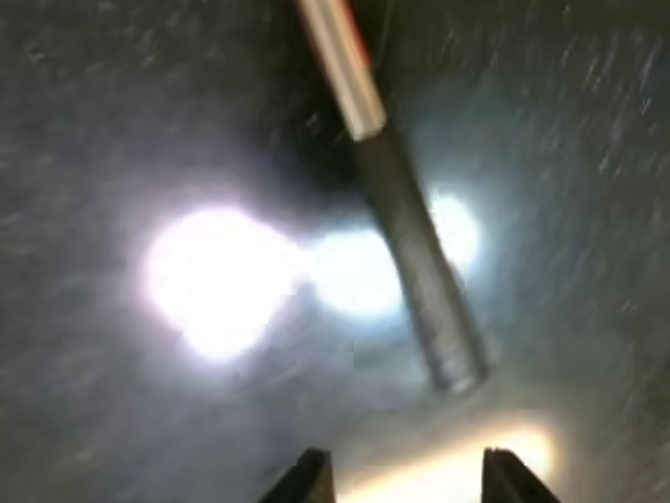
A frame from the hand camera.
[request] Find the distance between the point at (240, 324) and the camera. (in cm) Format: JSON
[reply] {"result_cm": 17.4}
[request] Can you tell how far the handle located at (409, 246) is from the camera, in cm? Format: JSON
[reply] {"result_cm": 16.5}
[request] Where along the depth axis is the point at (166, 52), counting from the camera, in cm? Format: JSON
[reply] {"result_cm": 15.1}
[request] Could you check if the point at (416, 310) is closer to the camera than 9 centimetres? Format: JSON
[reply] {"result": false}
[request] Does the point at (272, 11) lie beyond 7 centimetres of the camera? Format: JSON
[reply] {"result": true}
